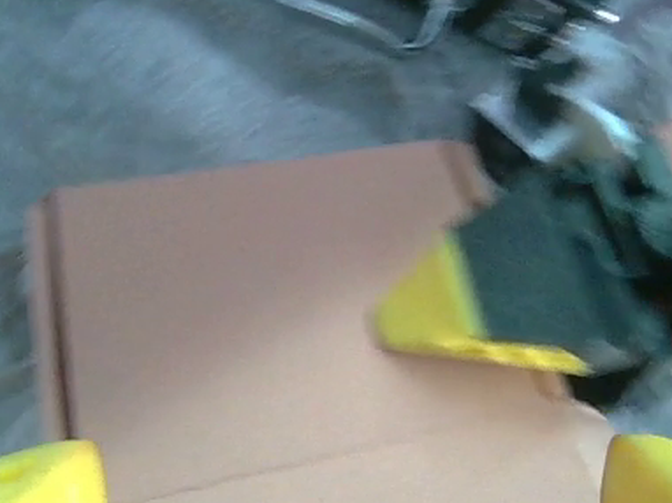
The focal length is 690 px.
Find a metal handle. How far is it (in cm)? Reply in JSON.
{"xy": [447, 0], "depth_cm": 37.8}
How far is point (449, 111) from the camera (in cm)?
39.0
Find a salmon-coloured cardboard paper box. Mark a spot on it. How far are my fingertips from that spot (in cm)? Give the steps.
Where the fingertips would meet: at (350, 477), depth ≈ 9.3 cm
Salmon-coloured cardboard paper box: at (306, 475), depth ≈ 19.6 cm
Forward = object depth - fingertip depth = 19.6 - 9.3 = 10.3 cm
Right of the fingertips ≈ -1.1 cm
Down from the fingertips ≈ 3.8 cm
Straight-line distance = √(forward² + right² + down²) = √(10.3² + (-1.1)² + 3.8²) = 11.0 cm
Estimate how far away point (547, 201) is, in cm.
21.2
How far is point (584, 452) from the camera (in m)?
0.22
